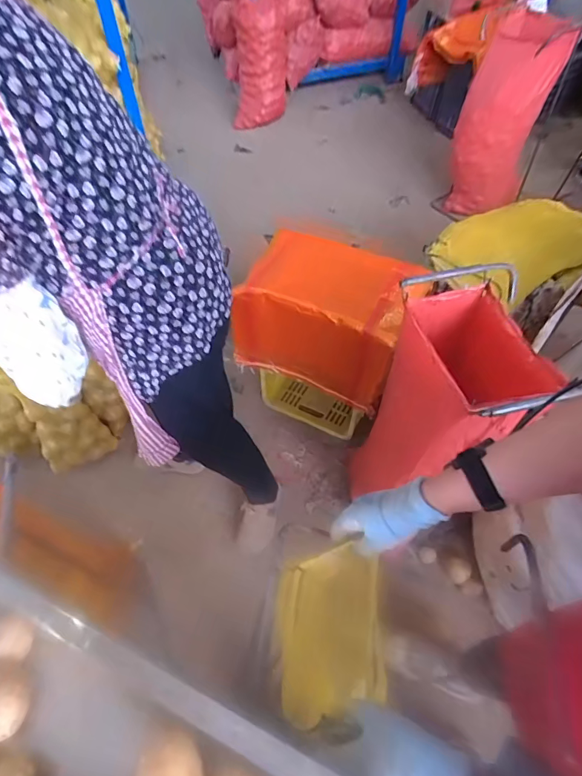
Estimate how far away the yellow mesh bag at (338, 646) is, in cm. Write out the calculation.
Edge pixels: (325, 549), (338, 721)
True size ≈ 20.7 cm
Size in pixels = √((338 - 325)² + (721 - 549)²) = 172 px
Focal length ≈ 410 px
Depth = focal length · true size / size in pixels = 410 · 20.7 / 172 = 49.3 cm
